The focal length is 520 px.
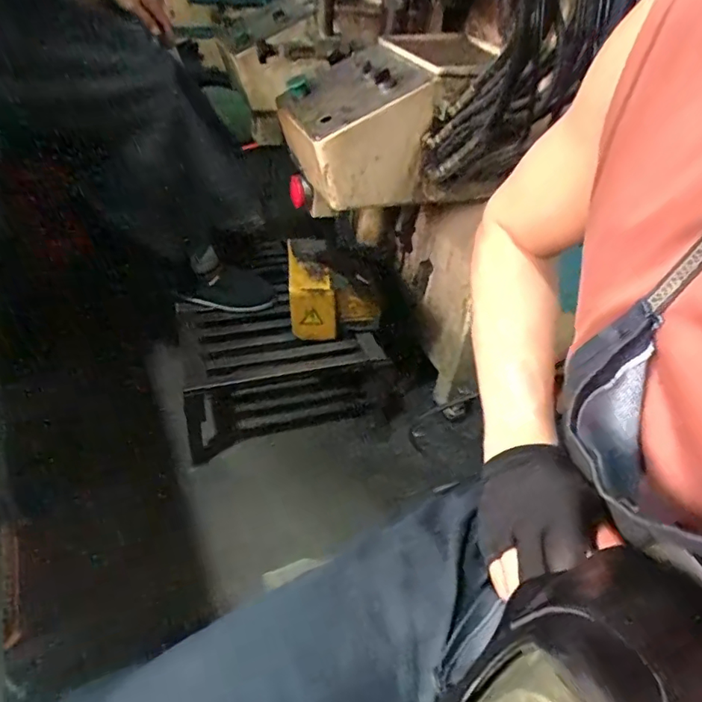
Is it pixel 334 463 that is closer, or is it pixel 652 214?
pixel 652 214

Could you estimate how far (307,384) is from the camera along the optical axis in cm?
138.0

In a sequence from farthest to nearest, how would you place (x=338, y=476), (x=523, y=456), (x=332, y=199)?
(x=338, y=476) → (x=332, y=199) → (x=523, y=456)

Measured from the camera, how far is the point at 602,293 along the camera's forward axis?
294 mm

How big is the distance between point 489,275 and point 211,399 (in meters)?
0.92

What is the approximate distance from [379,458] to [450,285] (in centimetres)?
48.9

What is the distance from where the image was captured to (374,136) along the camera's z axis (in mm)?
828

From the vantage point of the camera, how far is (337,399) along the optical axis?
1.41 m

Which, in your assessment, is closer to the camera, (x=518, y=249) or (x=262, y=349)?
(x=518, y=249)

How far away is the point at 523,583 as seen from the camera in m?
0.31

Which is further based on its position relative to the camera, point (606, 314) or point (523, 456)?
point (523, 456)

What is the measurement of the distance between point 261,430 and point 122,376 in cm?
36.9

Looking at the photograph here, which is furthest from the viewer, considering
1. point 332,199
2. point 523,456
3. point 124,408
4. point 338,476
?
point 338,476

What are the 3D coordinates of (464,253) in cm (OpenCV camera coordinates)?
(26.1, -22.5, 119.8)

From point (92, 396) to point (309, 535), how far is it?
2.066ft

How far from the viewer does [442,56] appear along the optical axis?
1013 mm

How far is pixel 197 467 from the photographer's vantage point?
1.24m

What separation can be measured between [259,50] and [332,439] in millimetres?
925

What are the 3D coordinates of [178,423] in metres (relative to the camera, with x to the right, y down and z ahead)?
(-0.403, 0.170, 1.210)

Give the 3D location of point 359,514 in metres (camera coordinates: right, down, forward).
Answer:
(0.022, 0.427, 1.358)

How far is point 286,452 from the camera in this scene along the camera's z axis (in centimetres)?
133.3

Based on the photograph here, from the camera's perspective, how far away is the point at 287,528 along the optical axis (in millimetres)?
1323

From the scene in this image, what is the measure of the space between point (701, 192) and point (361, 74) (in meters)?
0.81
